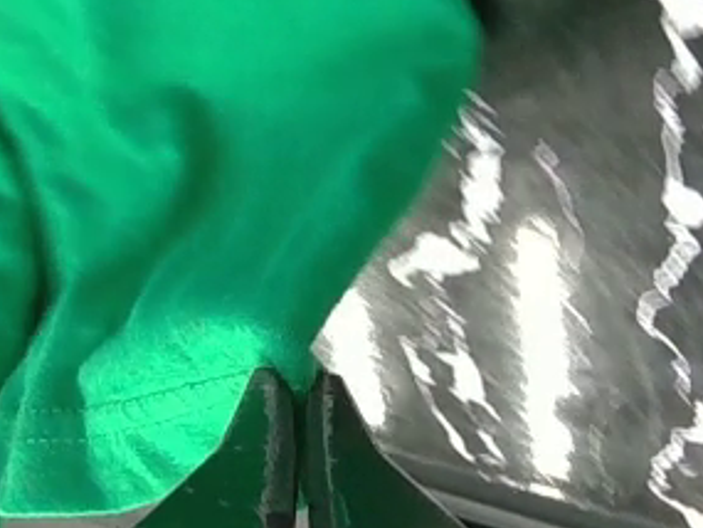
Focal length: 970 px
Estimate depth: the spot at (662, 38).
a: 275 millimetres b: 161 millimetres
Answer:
b
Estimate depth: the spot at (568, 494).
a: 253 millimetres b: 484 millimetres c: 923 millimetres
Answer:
a
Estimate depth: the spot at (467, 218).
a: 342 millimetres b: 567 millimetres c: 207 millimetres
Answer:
c
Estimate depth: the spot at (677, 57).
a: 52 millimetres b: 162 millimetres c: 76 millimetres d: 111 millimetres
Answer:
b
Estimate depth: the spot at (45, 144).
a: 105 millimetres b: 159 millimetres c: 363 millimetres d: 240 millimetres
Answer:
d
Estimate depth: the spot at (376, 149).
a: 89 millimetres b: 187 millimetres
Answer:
b
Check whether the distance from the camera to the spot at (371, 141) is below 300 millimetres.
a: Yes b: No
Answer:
a
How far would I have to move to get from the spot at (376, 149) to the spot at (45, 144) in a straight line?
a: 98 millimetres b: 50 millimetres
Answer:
a
